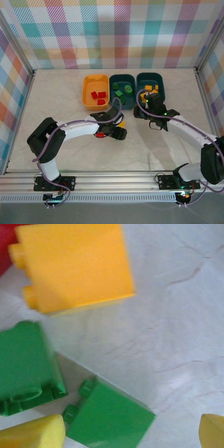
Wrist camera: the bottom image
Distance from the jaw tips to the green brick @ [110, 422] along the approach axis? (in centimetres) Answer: 0.8 centimetres.
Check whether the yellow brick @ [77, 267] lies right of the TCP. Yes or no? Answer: No.
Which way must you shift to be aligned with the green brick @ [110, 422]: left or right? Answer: Left.
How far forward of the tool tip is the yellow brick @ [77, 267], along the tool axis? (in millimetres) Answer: 15 millimetres.
